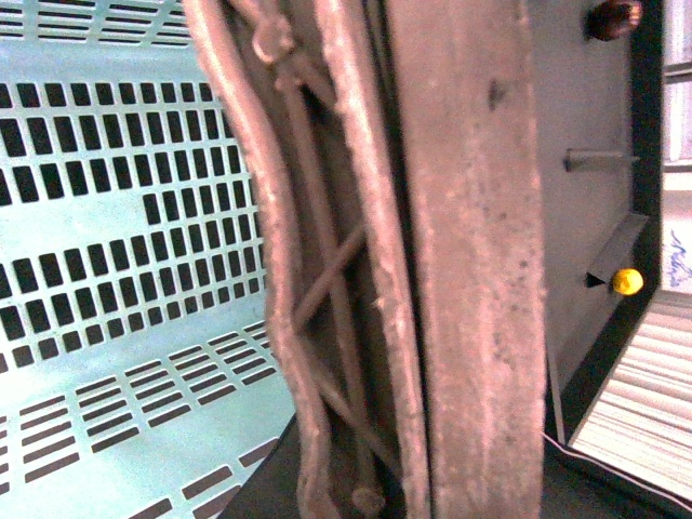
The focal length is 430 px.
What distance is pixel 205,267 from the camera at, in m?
around 0.323 m
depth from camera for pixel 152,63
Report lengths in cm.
around 27.1 cm
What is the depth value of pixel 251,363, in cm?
around 27.8 cm
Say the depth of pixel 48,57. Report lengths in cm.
around 23.9 cm
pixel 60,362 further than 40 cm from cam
no
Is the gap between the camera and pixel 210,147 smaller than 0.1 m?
no
